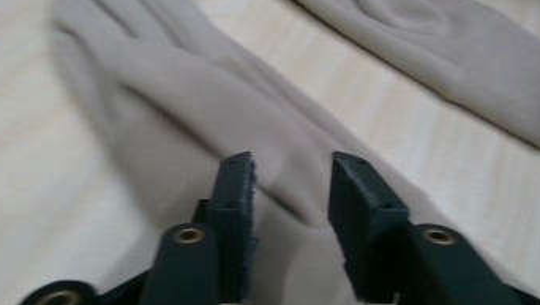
I want to know how far the spot at 236,35 is from the camera. Give it in metres. Round it.

0.19 metres

Need the camera-distance difference: the spot at 420,13 minus the spot at 195,24. Give it in metres. Round it.

0.05 metres

depth from camera for the spot at 386,103
Give it in metres. Round it.

0.18 metres

If you measured straight from the spot at 386,103 to the spot at 420,13 with a ruler, what would you get in metres? Round it.

0.09 metres

Distance of the spot at 71,272 from the lens in metres? Round it.

0.12 metres

Less than 0.2 metres from the camera: is that where the spot at 341,141 is? Reply YES or NO.

YES

